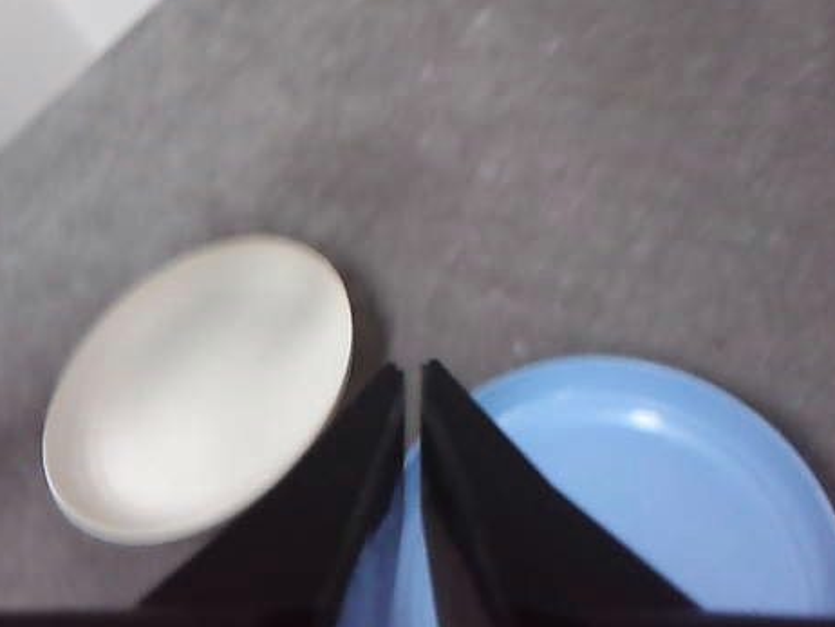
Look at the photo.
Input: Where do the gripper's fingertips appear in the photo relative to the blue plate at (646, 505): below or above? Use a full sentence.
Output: The gripper's fingertips appear above the blue plate at (646, 505) in the photo.
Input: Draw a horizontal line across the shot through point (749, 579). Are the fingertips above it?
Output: Yes.
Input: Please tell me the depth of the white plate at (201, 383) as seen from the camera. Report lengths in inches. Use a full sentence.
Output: In this image, the depth of the white plate at (201, 383) is roughly 20.1 in.
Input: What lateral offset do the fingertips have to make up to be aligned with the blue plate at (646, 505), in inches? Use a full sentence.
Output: To line the gripper up with the blue plate at (646, 505), it needs to move 4.2 in to the right.
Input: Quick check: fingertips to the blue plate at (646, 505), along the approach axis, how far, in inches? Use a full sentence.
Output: The approach-axis offset between the TCP and the blue plate at (646, 505) is 7.4 in.
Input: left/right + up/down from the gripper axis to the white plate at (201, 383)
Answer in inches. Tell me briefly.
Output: Go 5.1 in to the left and 8.8 in down.
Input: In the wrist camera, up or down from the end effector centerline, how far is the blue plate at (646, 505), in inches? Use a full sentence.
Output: To line the gripper up with the blue plate at (646, 505) in its own frame, it must move 7.5 in down.
